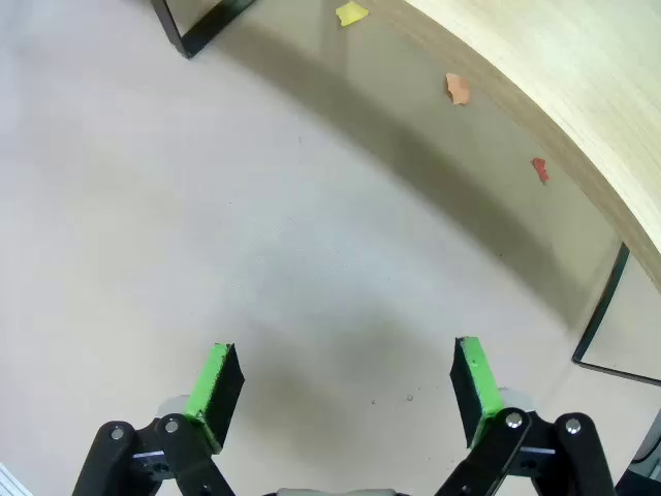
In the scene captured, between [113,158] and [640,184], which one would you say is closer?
[640,184]

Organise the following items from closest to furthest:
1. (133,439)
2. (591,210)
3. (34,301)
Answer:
(133,439) → (34,301) → (591,210)

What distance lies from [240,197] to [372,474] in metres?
0.214

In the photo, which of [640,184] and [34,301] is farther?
[34,301]

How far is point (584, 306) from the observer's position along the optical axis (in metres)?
0.255

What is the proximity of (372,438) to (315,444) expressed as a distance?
0.129 ft

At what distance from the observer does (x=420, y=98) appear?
0.253 m

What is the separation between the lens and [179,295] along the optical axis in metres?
0.231

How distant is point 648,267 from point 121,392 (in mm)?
311

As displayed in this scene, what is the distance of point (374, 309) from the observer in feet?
0.790

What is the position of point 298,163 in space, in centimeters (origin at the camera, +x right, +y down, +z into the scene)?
(-2.1, -6.1, 24.2)

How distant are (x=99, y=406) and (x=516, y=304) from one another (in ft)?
1.035

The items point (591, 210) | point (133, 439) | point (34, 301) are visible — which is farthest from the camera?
point (591, 210)

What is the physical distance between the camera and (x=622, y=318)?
10.11 inches

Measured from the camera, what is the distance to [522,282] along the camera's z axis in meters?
0.251

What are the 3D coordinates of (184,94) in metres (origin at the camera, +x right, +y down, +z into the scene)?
(-0.105, -0.116, 0.238)

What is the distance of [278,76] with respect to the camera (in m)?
0.245

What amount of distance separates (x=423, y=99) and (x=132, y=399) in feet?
0.985

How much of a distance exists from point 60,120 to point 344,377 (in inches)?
11.50

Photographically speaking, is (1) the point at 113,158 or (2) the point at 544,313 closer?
(1) the point at 113,158

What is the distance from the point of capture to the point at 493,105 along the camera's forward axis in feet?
0.850

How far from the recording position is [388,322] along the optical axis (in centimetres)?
24.1

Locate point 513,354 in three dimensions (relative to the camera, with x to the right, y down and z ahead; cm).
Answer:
(13.6, 7.4, 24.8)
